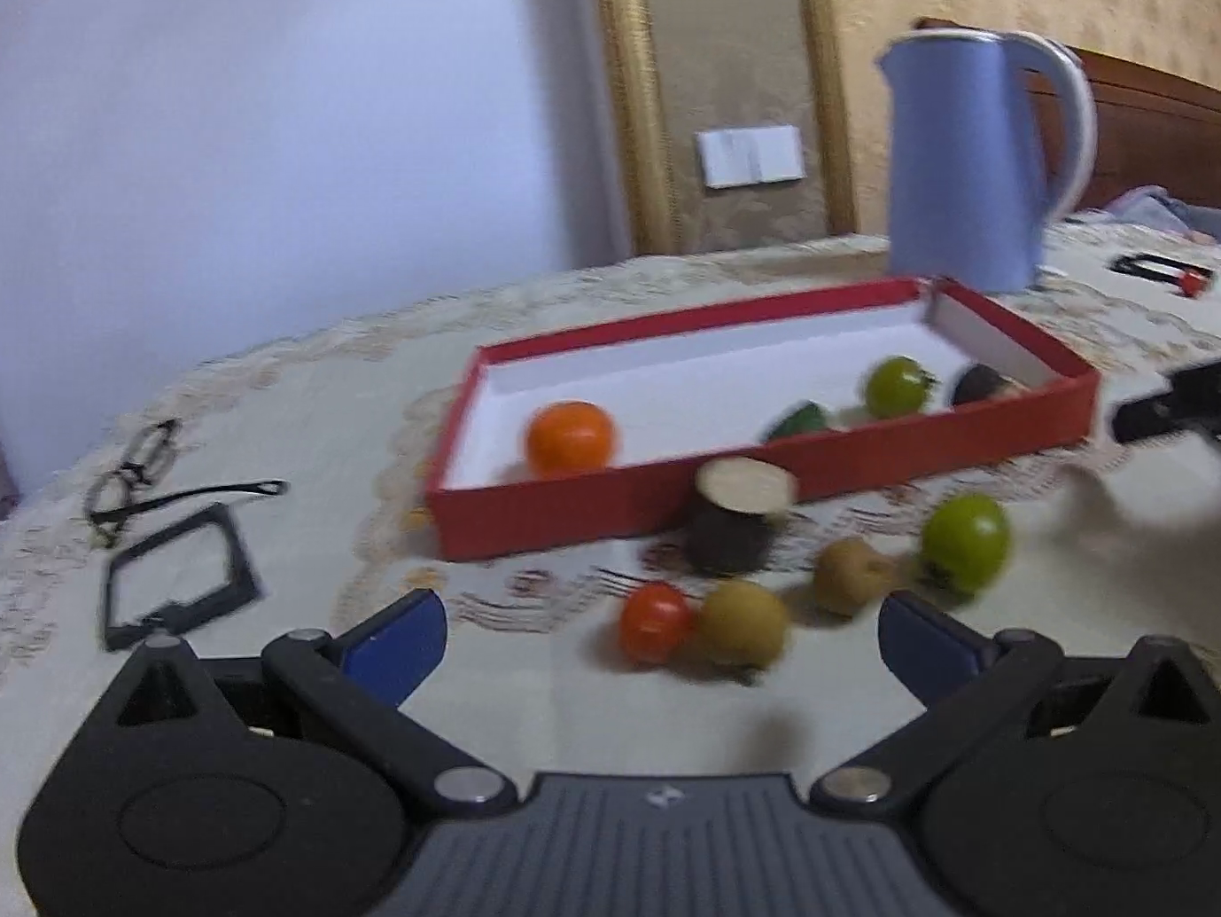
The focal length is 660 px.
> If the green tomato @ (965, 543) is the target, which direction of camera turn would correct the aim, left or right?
Right
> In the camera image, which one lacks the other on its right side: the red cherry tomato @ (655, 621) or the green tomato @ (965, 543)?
The green tomato
